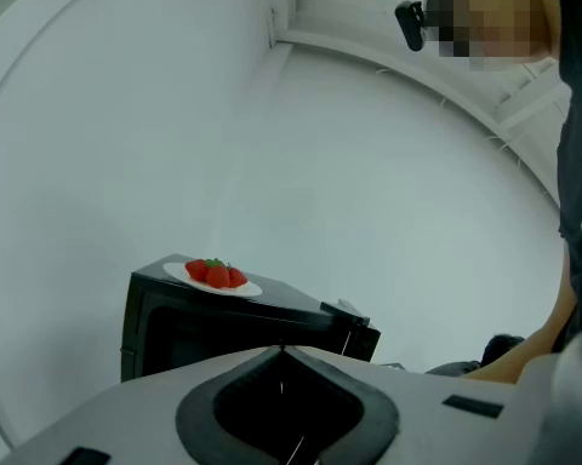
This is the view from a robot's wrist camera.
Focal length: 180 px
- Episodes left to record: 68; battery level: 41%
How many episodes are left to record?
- 68 episodes
- The strawberry plate @ [212, 275] is how far from the camera? Reply in plain English.
- The strawberry plate @ [212, 275] appears at a camera distance of 226 mm.
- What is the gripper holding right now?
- Nothing
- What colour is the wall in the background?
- White
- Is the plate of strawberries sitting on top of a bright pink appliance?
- No, the appliance under the plate is black.
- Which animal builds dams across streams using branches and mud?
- The beaver
- how far away is point [375, 250] from the strawberry plate @ [212, 275]
Reply in plain English.
- The 3D distance between the strawberry plate @ [212, 275] and point [375, 250] comes to 962 mm.
